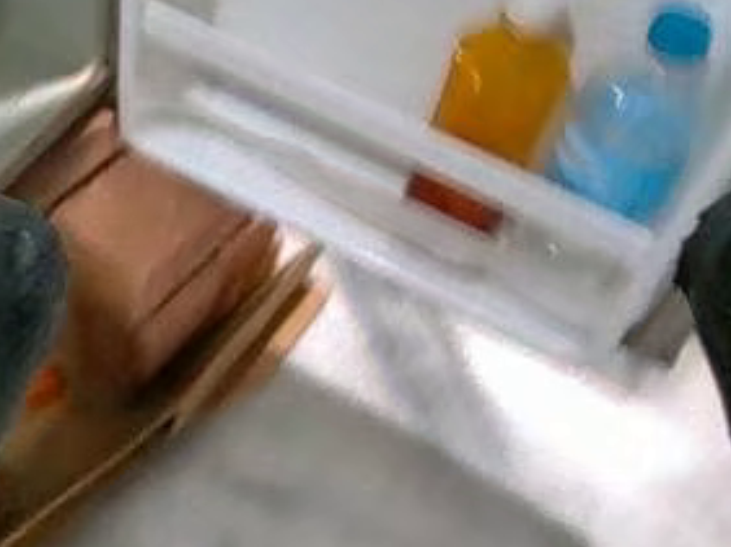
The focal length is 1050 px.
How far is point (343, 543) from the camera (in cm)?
86.6
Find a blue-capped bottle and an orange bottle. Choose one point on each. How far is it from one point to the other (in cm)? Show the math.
Blue-capped bottle: at (628, 141), depth ≈ 46.9 cm
Orange bottle: at (509, 84), depth ≈ 48.8 cm
Difference in the image plane ≈ 5.6 cm
Depth difference = 48.8 - 46.9 = 1.9 cm
Straight-line distance = √(difference in the image plane² + depth difference²) = √(5.6² + 1.9²) = 5.9 cm
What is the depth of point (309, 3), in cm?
55.5
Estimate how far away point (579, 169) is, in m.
0.495
